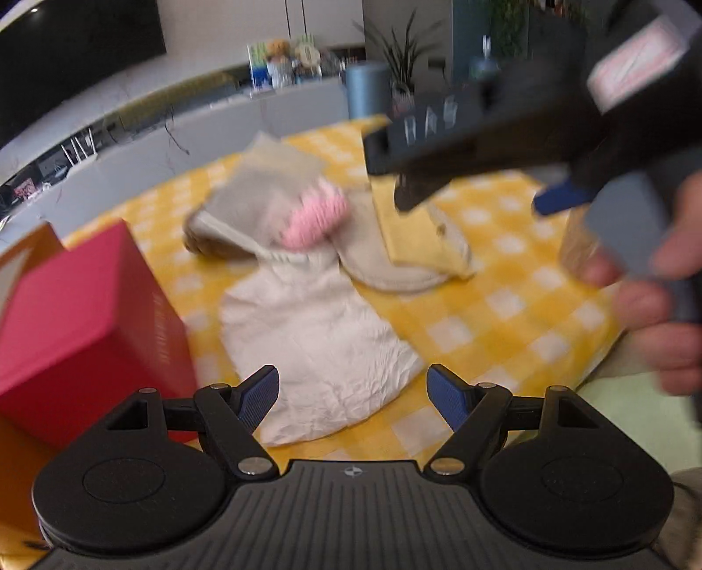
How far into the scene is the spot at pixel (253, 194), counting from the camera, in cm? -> 29.8 centimeters
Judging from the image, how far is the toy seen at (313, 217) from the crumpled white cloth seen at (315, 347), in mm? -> 115 millimeters
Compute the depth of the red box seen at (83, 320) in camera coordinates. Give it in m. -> 0.119 meters
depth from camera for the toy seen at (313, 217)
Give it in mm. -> 280 millimeters
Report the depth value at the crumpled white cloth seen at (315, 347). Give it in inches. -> 9.0 inches
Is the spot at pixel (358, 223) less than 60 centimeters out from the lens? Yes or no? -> Yes
